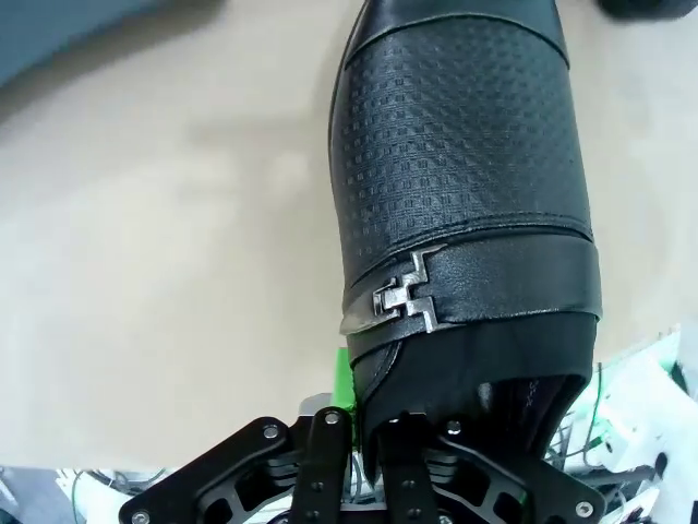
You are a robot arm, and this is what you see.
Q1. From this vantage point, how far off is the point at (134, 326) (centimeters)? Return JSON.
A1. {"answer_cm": 24.7}

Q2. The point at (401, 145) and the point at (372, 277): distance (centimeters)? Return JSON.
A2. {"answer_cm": 3.8}

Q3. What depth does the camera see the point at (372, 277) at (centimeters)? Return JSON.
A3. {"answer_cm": 10.8}

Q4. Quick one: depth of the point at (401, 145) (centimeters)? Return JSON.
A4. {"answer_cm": 10.5}

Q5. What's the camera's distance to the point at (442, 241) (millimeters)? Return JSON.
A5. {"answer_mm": 99}

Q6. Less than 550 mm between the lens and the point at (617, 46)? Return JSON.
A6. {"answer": true}

